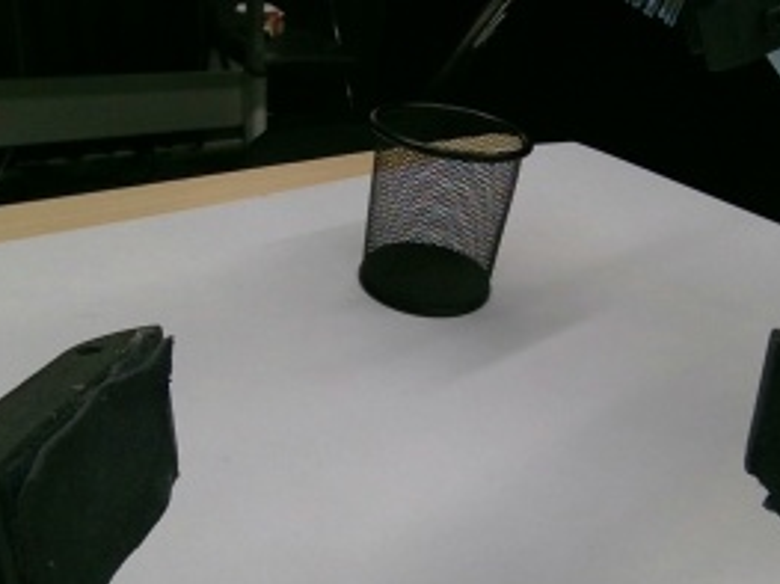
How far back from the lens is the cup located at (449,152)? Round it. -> 0.32m or so.
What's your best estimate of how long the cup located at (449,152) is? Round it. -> Somewhere around 0.13m.
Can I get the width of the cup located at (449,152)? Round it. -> It measures about 0.08m.
